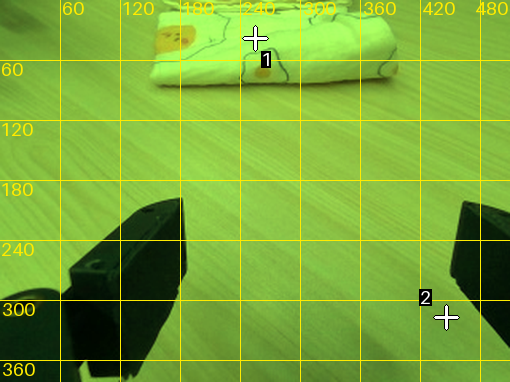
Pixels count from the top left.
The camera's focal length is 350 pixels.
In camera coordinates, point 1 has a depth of 21.8 cm.
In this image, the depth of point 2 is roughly 12.5 cm.
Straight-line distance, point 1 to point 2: 18.6 cm.
